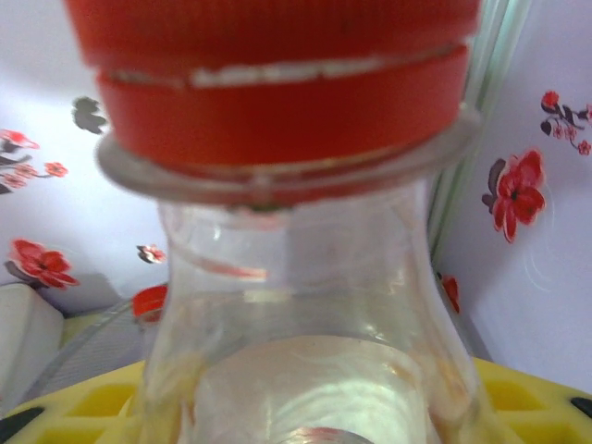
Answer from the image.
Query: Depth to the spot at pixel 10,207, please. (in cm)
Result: Approx. 44.3 centimeters.
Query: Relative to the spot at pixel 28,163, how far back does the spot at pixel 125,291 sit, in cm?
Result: Approx. 18.9 centimeters.
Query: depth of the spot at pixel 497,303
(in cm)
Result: Approx. 47.0 centimeters.
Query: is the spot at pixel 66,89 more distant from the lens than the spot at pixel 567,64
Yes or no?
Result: Yes.
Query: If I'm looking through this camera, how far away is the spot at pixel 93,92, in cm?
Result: Approx. 36.1 centimeters.
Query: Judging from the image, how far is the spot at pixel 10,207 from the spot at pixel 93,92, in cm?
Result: Approx. 20.5 centimeters.
